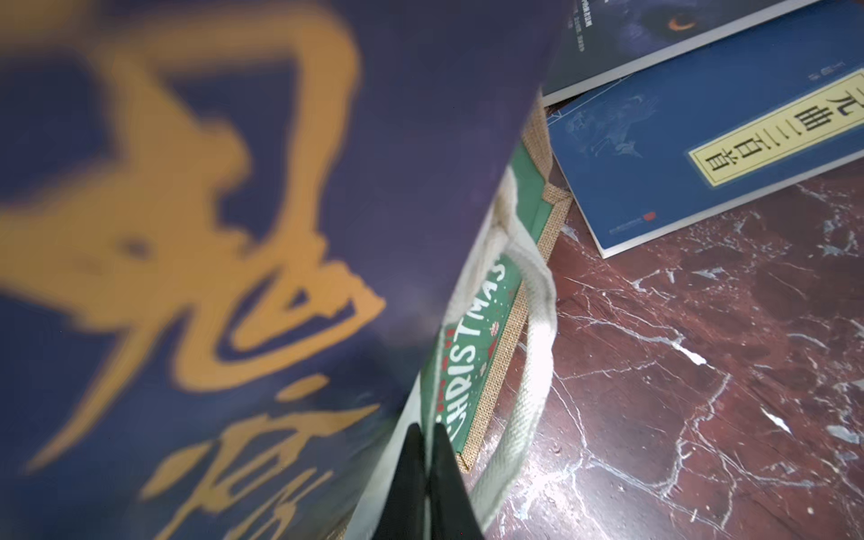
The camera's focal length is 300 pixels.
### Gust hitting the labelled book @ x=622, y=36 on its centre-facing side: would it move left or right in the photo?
right

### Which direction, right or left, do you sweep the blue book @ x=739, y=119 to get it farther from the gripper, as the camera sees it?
right

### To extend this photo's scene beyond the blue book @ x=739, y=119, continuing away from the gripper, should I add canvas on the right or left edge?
right

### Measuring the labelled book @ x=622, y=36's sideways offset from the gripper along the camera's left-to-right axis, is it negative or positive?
positive

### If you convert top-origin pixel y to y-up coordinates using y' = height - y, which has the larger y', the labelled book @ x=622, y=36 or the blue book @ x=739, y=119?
the labelled book

